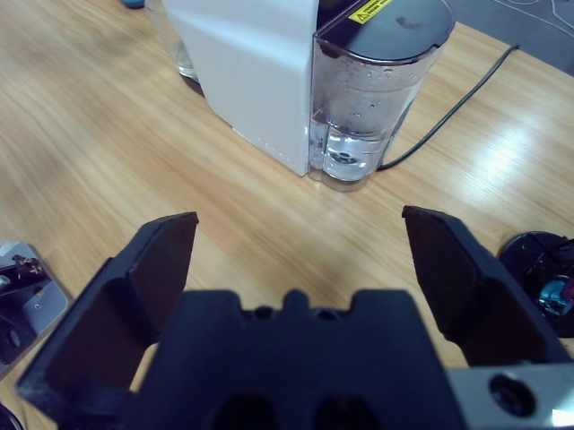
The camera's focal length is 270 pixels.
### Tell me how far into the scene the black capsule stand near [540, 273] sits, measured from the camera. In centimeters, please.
26.7

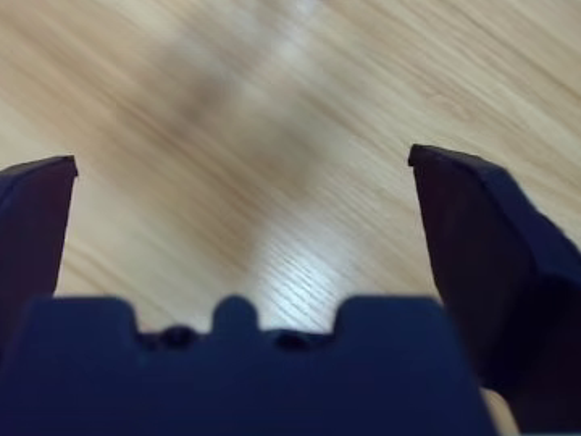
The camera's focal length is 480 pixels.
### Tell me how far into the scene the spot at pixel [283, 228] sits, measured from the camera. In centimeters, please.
25.6

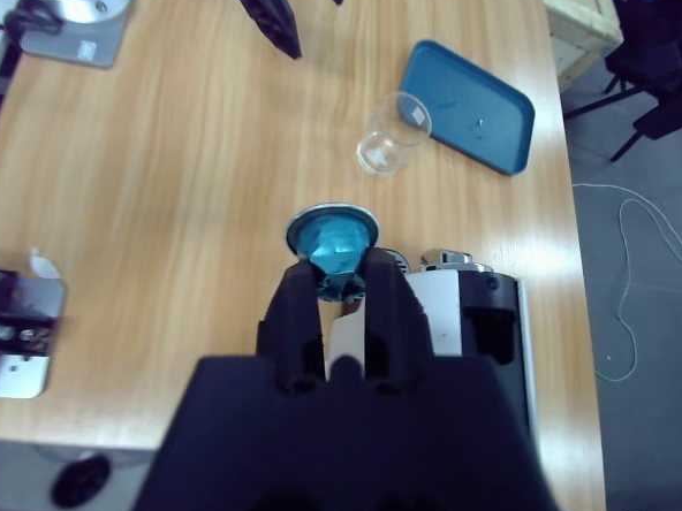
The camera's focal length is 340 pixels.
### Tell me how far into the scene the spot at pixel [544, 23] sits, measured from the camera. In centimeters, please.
70.3

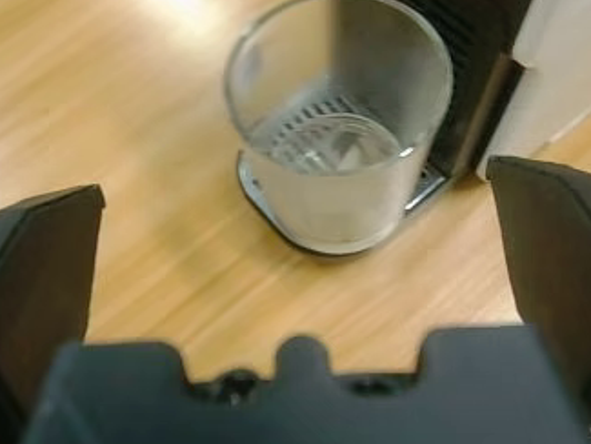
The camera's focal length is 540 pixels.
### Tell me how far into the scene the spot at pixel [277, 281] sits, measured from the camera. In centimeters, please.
26.0

